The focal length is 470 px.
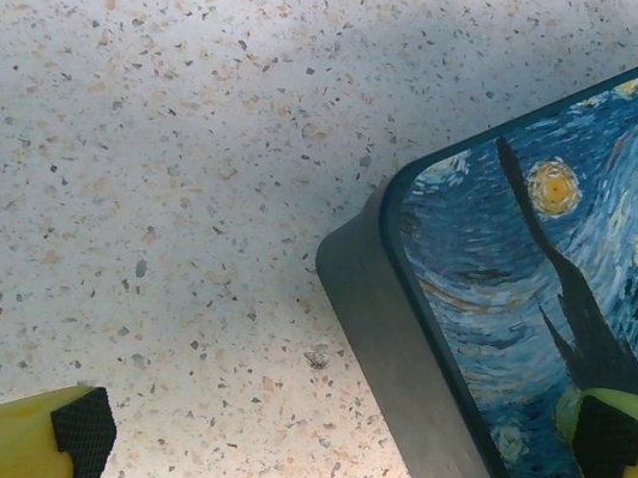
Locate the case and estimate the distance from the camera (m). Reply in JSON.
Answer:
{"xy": [524, 303], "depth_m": 0.093}

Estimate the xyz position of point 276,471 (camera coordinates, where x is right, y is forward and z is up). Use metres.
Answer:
(-0.013, 0.147, -0.074)

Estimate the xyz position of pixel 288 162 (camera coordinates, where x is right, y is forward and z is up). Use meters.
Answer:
(-0.011, 0.165, 0.027)

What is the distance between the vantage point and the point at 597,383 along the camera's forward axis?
9.3cm

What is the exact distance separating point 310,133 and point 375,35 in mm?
50

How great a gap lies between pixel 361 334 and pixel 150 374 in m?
0.066

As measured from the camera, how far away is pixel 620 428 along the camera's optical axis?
77mm

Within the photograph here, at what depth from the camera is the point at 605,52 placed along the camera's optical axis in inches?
8.05

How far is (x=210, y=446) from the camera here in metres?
0.144

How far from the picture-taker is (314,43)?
17.4cm

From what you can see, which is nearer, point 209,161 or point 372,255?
point 372,255

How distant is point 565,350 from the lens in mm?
93

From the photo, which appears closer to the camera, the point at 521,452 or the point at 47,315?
the point at 521,452

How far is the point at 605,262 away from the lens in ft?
0.323

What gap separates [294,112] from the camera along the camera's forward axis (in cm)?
16.8

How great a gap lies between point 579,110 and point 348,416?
113mm

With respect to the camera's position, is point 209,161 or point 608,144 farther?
point 209,161

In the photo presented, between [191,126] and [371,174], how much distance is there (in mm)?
65
